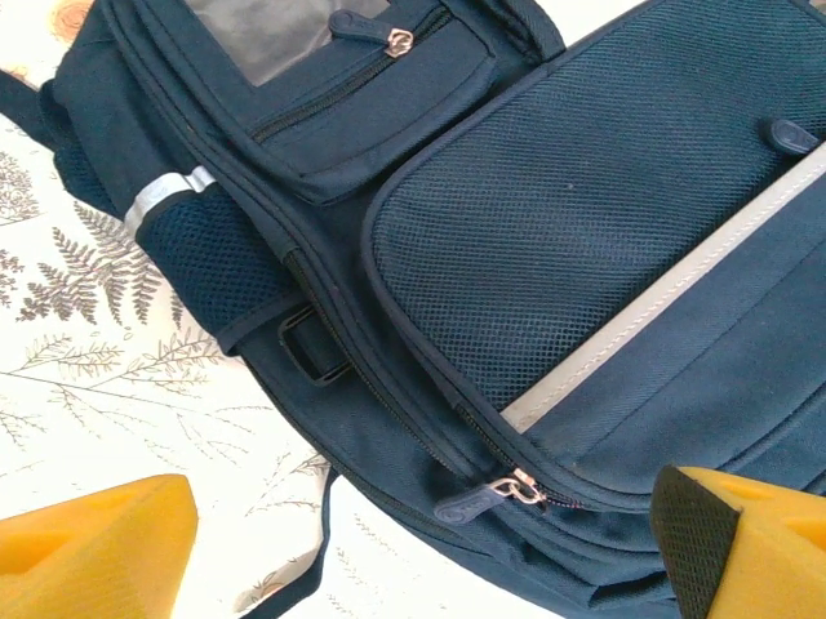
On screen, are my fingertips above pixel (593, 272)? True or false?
False.

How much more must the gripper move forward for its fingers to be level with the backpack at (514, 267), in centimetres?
The backpack at (514, 267) is 10.5 centimetres ahead.

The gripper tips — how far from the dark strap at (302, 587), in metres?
The dark strap at (302, 587) is 0.186 metres away.

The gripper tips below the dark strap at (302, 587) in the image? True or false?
False.

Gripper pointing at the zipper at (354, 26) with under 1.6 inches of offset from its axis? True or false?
false

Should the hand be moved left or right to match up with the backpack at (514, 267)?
I'd say right.

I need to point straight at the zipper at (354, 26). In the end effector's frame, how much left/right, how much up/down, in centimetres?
Shift 3.1 centimetres to the left and 8.9 centimetres up.

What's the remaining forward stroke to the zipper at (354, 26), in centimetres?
About 19.0 centimetres, forward only.

